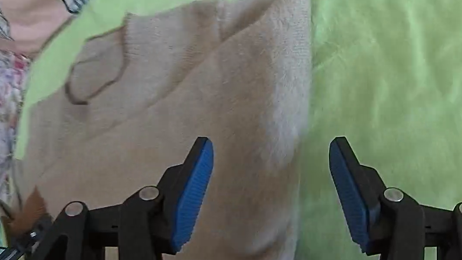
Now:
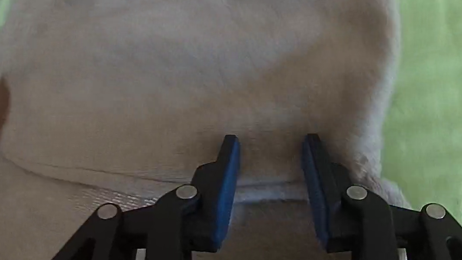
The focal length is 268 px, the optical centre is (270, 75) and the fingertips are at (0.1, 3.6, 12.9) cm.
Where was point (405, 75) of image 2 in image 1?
[384, 141]
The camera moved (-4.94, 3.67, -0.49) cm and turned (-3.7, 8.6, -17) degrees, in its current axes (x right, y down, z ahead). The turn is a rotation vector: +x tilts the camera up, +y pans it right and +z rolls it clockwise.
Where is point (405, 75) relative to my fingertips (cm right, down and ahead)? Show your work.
Match in image 1: (384, 141)
Lens distortion: too large to triangulate
Depth: about 13.6 cm
Right of the camera: about 7.6 cm
Down from the camera: about 0.0 cm
Offset = (right, down, depth) - fingertips = (7.6, 0.0, 13.6) - (0.1, 3.6, 12.9) = (7.5, -3.6, 0.7) cm
Between the fingers? no
